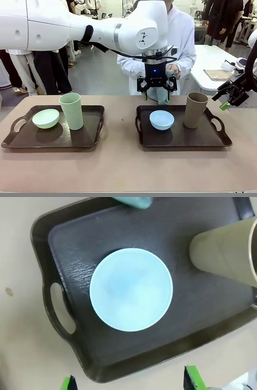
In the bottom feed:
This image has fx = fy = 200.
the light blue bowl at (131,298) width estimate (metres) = 0.12
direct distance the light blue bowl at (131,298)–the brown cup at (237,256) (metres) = 0.15
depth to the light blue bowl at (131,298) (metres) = 0.28
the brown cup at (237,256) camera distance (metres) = 0.19
